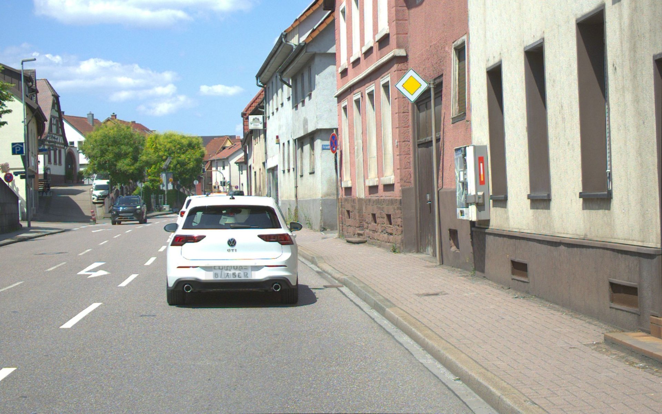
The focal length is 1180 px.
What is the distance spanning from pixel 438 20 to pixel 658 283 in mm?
12852

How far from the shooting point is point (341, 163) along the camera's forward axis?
3846cm

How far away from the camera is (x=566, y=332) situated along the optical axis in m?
11.0

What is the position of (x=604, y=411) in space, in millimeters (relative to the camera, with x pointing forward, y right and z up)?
(7483, 1748, -1309)

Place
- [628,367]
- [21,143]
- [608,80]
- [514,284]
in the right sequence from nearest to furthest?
[628,367]
[608,80]
[514,284]
[21,143]

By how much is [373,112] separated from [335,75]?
383 inches

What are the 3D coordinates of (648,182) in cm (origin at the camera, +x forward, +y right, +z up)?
(981, 265, 17)

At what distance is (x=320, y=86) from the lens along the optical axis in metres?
40.2

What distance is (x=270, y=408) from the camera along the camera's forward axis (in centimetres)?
826

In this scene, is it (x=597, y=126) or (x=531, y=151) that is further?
(x=531, y=151)

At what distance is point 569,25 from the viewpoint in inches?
474

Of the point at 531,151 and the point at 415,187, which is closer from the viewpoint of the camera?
the point at 531,151

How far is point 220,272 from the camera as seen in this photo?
1464 cm

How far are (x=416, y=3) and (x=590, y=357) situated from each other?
15672 millimetres

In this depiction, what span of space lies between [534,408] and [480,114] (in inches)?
418

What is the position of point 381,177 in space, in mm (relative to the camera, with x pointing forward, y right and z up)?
(28179, 1253, 608)

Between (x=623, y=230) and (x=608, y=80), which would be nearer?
(x=623, y=230)

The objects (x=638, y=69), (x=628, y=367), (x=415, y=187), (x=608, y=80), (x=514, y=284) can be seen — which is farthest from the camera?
(x=415, y=187)

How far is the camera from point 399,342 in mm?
11878

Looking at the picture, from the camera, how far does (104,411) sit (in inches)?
322

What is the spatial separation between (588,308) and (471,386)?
10.1 feet

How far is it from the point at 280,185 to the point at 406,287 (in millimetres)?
43825

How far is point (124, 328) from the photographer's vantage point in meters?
13.4
